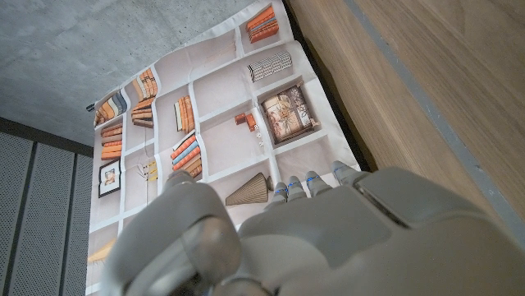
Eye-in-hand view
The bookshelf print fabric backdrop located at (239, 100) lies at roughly 57.7 centimetres from the camera.
